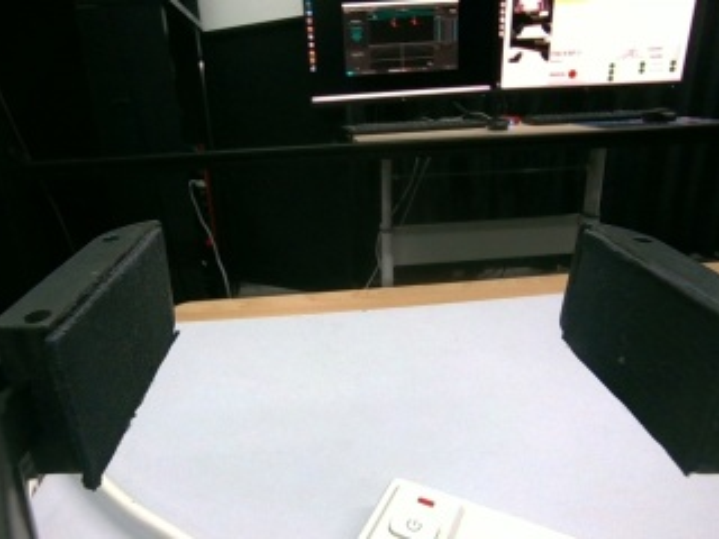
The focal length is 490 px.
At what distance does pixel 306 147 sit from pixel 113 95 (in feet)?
2.177

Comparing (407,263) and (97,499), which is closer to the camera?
(97,499)

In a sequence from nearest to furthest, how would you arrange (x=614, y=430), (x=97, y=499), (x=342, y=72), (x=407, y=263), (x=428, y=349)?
(x=97, y=499) < (x=614, y=430) < (x=428, y=349) < (x=342, y=72) < (x=407, y=263)

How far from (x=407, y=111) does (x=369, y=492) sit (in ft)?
5.825

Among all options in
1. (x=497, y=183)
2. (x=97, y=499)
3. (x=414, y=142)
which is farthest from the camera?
(x=497, y=183)

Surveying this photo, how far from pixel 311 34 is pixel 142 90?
597 mm

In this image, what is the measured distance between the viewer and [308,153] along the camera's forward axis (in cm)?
110.4

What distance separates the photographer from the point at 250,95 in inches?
82.42

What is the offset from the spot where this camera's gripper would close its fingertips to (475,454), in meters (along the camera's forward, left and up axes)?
(0.156, -0.059, -0.099)

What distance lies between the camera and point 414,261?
2000 mm

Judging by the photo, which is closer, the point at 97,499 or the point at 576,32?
the point at 97,499

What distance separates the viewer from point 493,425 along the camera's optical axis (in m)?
0.291

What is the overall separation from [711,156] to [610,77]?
76.8cm

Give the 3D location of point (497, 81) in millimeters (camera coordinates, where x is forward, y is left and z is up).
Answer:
(1788, -497, 678)

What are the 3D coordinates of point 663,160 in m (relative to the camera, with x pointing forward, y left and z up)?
(2.192, -1.326, 0.476)

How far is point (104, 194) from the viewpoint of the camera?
1331mm

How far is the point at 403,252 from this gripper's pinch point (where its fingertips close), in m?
1.890

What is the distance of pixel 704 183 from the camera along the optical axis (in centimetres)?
221.9

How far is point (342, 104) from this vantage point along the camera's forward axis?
1743 mm

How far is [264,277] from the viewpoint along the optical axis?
239.9 cm

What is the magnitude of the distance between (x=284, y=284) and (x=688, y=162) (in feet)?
6.219

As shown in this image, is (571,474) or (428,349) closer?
(571,474)

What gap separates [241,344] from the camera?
1.303 ft

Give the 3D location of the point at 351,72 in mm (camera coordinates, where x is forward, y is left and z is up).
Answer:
(1711, 29, 690)

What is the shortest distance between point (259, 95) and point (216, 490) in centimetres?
206.7

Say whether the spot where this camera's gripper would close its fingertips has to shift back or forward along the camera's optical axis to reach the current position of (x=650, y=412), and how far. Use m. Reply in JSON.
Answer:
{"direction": "back", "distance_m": 0.027}

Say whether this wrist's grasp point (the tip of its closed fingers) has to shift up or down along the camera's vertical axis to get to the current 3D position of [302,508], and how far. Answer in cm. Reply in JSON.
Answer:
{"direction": "down", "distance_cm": 11.3}
